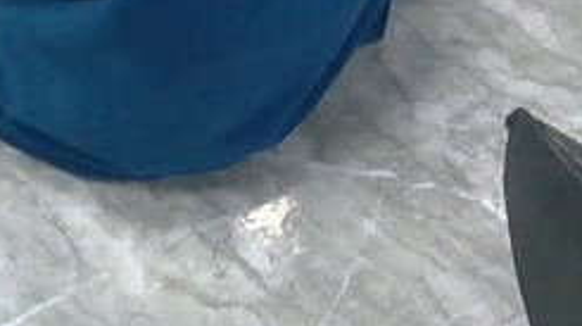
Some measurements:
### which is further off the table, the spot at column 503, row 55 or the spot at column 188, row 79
the spot at column 188, row 79

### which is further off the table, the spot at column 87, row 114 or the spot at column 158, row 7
the spot at column 158, row 7

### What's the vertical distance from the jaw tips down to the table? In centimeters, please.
20.3 centimeters

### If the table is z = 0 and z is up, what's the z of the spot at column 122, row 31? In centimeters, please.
10.4 centimeters

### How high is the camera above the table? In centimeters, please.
34.4 centimeters

